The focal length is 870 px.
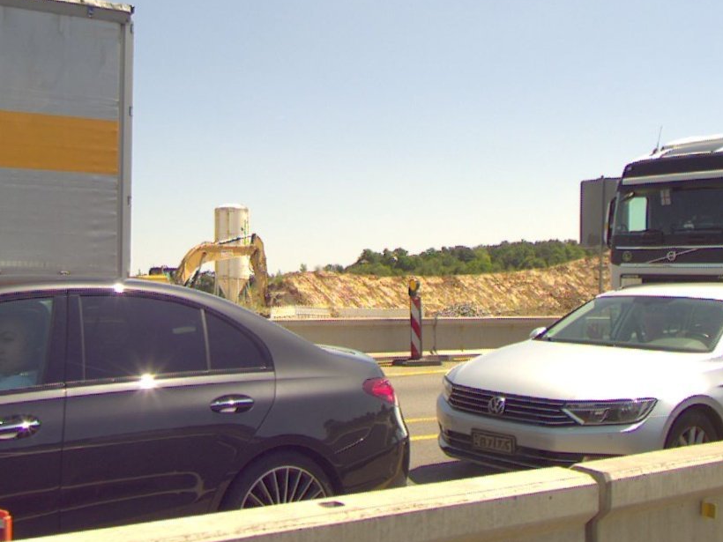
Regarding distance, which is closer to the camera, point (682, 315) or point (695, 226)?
point (682, 315)

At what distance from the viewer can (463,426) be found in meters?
6.21

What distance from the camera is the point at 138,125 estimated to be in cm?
841

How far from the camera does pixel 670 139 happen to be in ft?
54.0

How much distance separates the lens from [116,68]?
8215 millimetres

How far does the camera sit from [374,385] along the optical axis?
183 inches

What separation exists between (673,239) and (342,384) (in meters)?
11.7

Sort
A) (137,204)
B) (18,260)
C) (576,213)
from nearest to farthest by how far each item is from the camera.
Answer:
(18,260) → (137,204) → (576,213)

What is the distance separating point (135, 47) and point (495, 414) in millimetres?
4903

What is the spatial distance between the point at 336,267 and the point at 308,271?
4.05 m

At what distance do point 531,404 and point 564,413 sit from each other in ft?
0.93

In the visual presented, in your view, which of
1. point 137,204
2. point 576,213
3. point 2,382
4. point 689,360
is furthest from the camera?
point 576,213

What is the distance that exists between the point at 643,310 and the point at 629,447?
8.22 ft

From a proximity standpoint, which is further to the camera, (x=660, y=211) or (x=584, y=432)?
(x=660, y=211)

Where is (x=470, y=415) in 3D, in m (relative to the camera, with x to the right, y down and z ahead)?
(0.72, 0.96, 6.26)

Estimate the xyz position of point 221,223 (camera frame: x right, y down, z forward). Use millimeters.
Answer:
(-10188, -3302, 62000)

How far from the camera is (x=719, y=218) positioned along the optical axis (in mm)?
16667

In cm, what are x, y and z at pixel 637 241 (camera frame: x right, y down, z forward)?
(443, -47, 1538)

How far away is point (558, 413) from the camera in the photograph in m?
5.92

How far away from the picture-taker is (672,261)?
49.2ft

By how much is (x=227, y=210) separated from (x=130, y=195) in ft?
179

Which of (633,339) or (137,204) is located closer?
(633,339)

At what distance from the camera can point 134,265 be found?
8.37 metres
